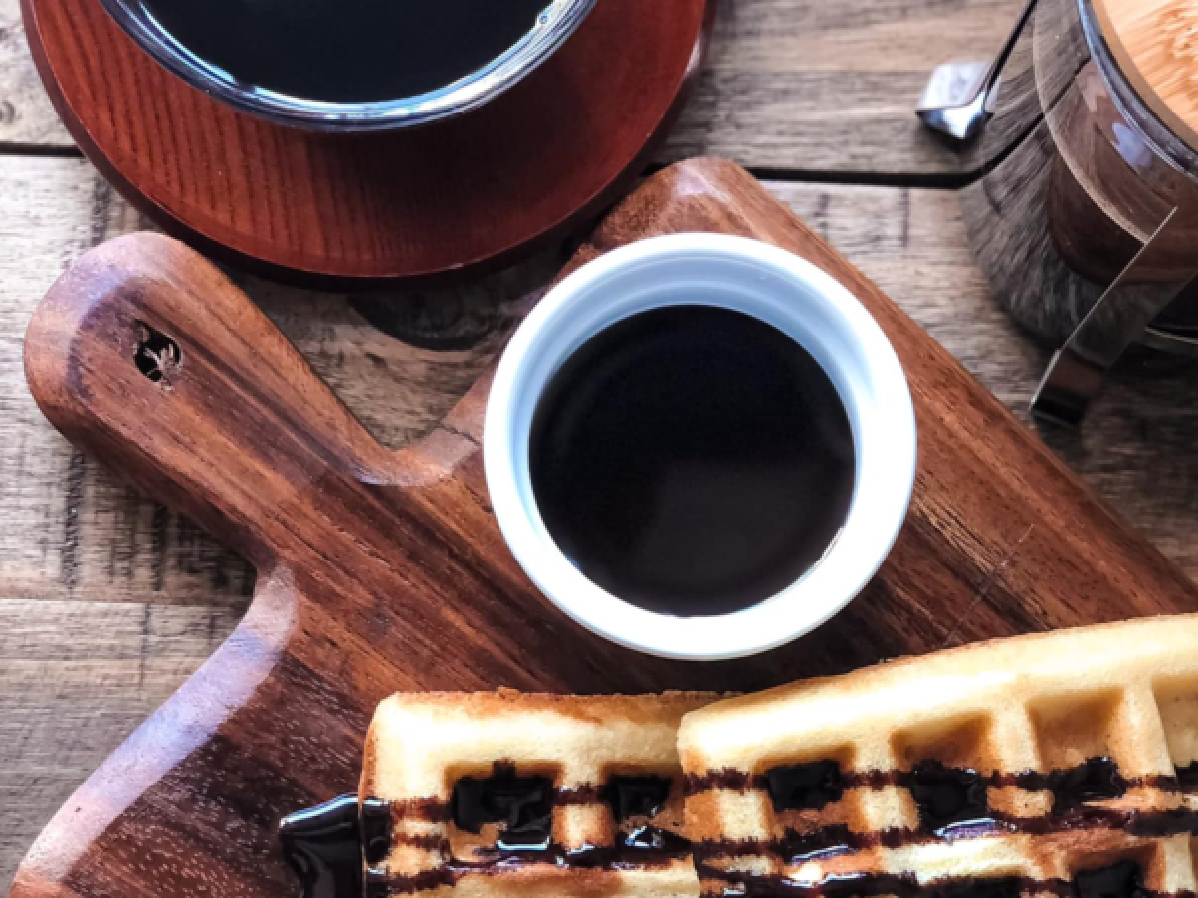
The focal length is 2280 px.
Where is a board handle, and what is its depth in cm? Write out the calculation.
Location: (196, 397)
Opposite edges: (54, 285), (339, 514)
Apparent size = √((339 - 54)² + (514 - 285)²) = 366 px
Physical size ≈ 6.2 cm
Depth = focal length · physical size / apparent size = 2280 · 6.2 / 366 = 38.6 cm
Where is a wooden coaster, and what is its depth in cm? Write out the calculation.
Location: (422, 168)
Opposite edges: (86, 156), (697, 64)
Apparent size = √((697 - 86)² + (156 - 64)²) = 618 px
Physical size ≈ 10.7 cm
Depth = focal length · physical size / apparent size = 2280 · 10.7 / 618 = 39.5 cm
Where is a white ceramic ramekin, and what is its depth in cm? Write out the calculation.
Location: (767, 301)
Opposite edges: (506, 351), (910, 502)
Apparent size = √((910 - 506)² + (502 - 351)²) = 431 px
Physical size ≈ 6.9 cm
Depth = focal length · physical size / apparent size = 2280 · 6.9 / 431 = 36.5 cm
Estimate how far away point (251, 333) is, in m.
0.391
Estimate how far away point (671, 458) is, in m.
0.378
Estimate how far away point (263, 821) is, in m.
0.386
